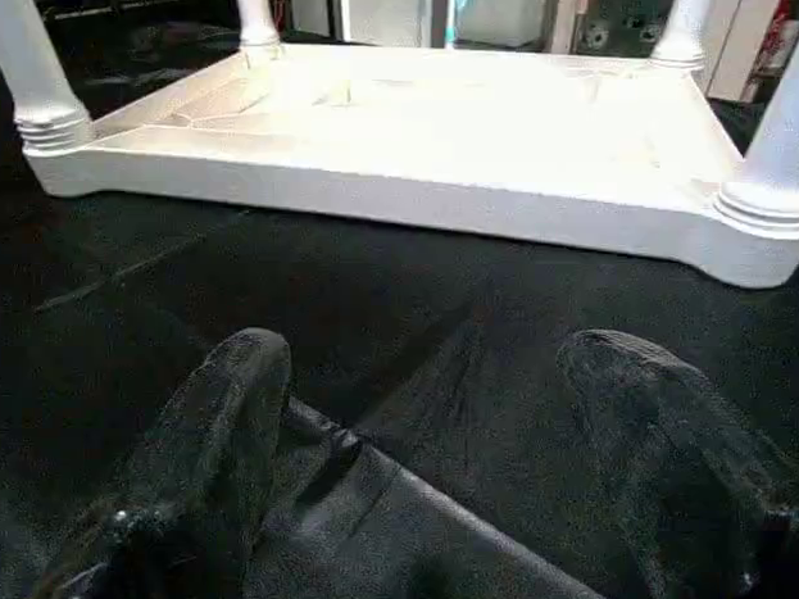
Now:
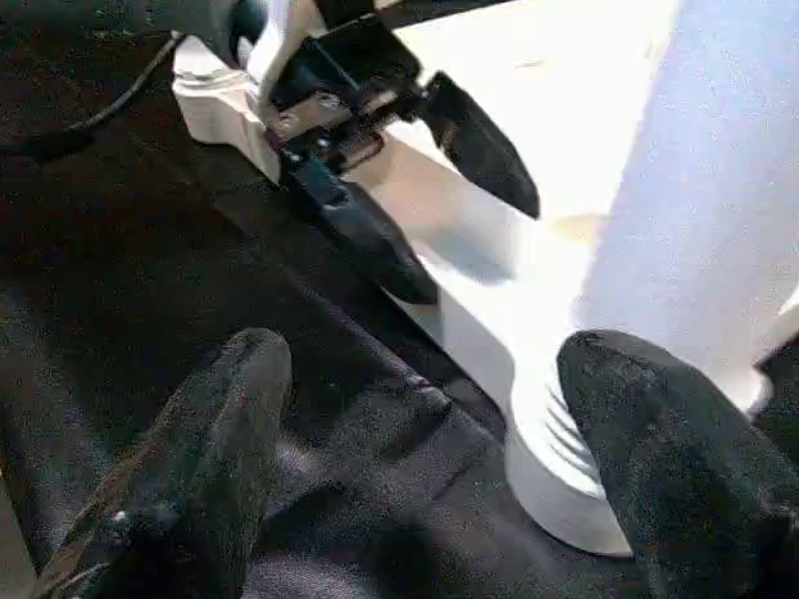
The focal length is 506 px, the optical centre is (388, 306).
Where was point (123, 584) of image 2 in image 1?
on the gripper
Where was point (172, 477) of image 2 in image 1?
on the gripper
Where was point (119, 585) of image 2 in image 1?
on the gripper
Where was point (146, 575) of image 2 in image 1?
on the gripper
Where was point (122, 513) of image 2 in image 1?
on the gripper
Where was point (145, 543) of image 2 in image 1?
on the gripper
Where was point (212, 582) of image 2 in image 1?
on the gripper
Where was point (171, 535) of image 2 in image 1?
on the gripper
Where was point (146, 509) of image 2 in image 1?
on the gripper
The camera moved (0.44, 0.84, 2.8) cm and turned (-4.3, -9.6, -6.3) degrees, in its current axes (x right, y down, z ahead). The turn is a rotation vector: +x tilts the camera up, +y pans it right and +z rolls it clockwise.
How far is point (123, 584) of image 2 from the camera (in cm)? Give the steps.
In image 1: it moves with the camera, so can't triangulate
Estimated depth ≈ 6.0 cm
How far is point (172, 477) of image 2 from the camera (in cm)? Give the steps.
In image 1: it moves with the camera, so can't triangulate
Estimated depth ≈ 6.6 cm
